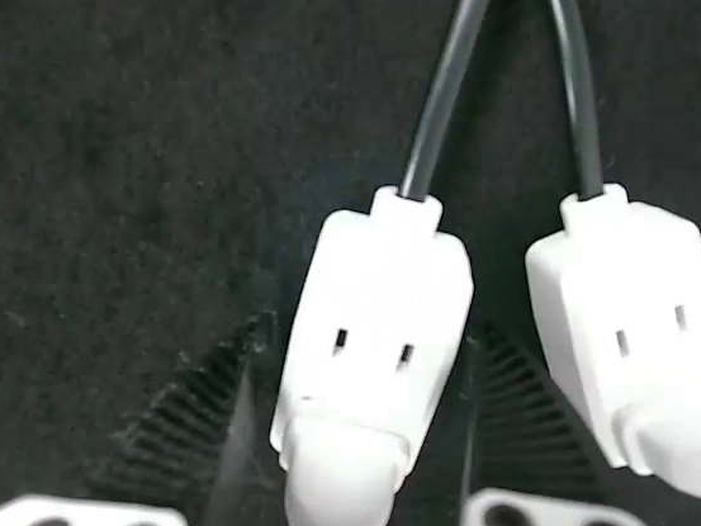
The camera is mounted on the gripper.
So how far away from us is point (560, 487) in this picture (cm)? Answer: About 8.5 cm
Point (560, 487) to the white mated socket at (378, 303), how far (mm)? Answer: About 39 mm
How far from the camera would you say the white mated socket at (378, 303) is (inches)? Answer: About 4.0 in
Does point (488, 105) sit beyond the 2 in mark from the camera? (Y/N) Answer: Y
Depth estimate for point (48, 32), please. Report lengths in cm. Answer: About 10.0 cm
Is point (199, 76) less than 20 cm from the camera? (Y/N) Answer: Y
